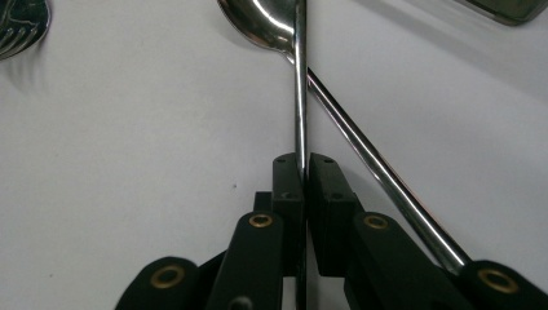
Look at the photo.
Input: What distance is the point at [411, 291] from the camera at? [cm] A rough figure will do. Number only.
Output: 5
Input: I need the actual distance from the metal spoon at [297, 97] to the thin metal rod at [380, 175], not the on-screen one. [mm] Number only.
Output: 47
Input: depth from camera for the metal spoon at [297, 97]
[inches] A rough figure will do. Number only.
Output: 5
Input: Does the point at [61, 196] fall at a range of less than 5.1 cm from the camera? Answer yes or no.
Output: No.
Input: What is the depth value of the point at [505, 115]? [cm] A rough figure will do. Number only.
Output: 11
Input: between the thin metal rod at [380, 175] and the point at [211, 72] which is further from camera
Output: point at [211, 72]
